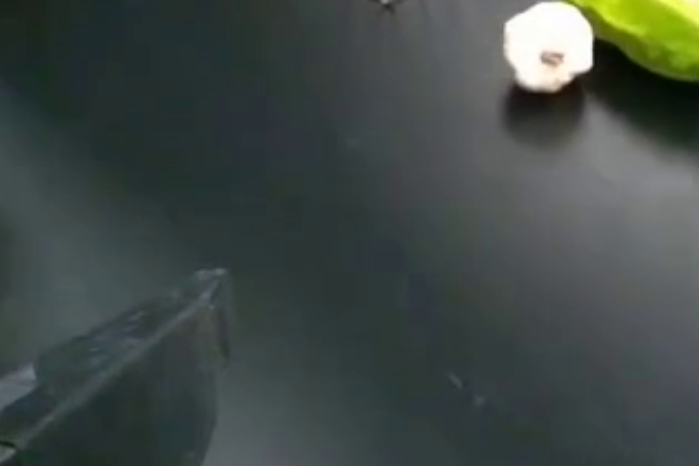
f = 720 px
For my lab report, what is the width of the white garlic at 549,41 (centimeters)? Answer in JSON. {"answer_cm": 4.4}
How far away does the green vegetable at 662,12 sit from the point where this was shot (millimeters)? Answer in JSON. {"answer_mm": 351}
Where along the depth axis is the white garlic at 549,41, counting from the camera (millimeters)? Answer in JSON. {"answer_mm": 354}
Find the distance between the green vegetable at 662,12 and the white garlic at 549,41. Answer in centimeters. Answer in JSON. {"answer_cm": 5.7}
